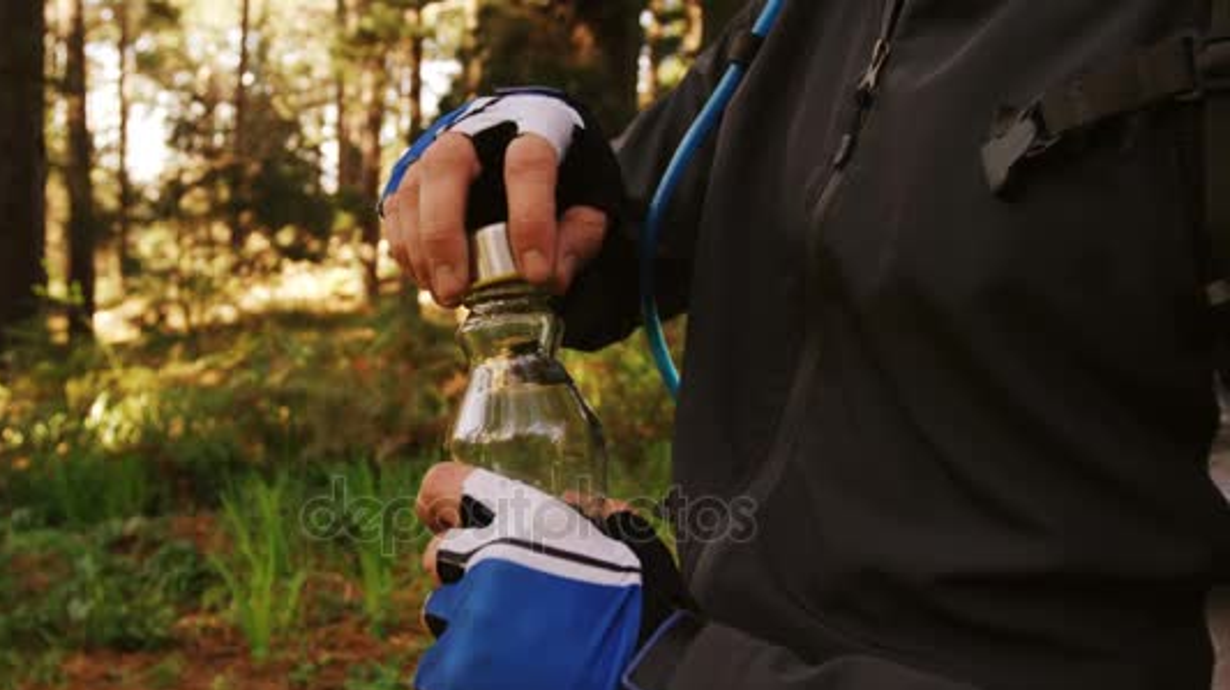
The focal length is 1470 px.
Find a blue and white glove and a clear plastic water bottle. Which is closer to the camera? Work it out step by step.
Blue and white glove: pixel (511, 123), depth ≈ 70.1 cm
Clear plastic water bottle: pixel (522, 384), depth ≈ 80.4 cm
Depths: 70.1 < 80.4
Answer: blue and white glove
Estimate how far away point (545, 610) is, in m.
0.574
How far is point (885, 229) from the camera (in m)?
0.571
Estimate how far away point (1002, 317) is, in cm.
53.7
